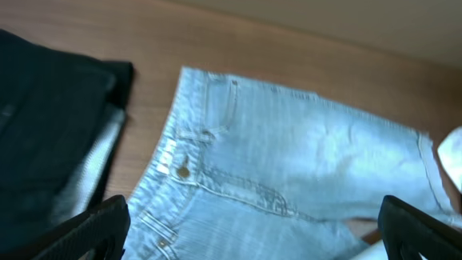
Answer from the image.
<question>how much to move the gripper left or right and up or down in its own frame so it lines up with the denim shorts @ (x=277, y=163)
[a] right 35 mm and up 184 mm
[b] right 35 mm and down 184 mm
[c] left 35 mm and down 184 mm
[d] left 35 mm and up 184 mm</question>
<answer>[b] right 35 mm and down 184 mm</answer>
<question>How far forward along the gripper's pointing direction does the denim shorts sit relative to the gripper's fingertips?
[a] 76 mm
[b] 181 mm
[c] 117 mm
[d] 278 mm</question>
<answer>[d] 278 mm</answer>
